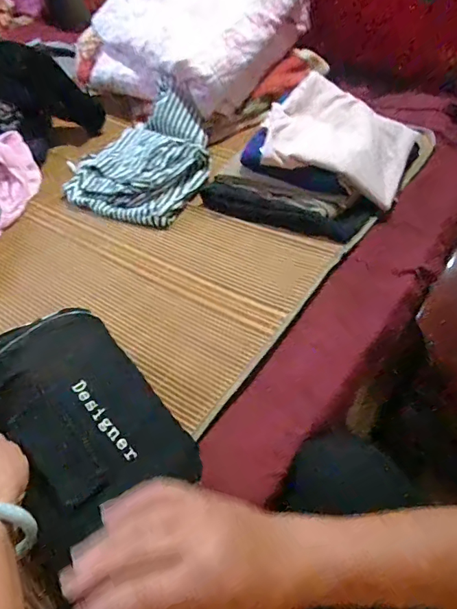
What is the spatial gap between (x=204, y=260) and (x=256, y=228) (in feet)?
0.343

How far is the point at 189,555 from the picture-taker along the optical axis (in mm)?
273

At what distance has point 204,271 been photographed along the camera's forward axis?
69.3 centimetres

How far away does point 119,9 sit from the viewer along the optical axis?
3.338 feet

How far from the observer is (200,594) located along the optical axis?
0.869 ft

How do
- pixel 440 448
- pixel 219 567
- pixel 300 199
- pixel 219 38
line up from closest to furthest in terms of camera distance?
1. pixel 219 567
2. pixel 440 448
3. pixel 300 199
4. pixel 219 38

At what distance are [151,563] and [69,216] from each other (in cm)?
68.5

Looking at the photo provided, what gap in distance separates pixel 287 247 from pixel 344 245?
8.5 cm

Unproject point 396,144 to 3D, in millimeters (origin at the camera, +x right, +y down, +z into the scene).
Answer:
(286, -273, 759)

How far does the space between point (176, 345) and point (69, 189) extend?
16.97 inches

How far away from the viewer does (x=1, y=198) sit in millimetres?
826

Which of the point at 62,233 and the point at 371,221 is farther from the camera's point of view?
the point at 62,233

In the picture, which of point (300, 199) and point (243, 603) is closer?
point (243, 603)

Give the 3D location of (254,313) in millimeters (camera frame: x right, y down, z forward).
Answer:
(36, 13, 612)

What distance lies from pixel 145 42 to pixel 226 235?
0.512 meters

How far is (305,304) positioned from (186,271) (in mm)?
201

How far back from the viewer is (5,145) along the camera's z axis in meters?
0.892

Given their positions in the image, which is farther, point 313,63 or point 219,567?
point 313,63

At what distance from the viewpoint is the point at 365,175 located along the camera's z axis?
701mm

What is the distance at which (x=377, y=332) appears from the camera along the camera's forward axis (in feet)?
2.095

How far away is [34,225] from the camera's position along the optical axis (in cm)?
81.3

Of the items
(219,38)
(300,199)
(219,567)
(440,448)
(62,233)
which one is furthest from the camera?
(219,38)

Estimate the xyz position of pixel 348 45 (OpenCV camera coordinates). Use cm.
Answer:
(27.9, -59.9, 103.0)
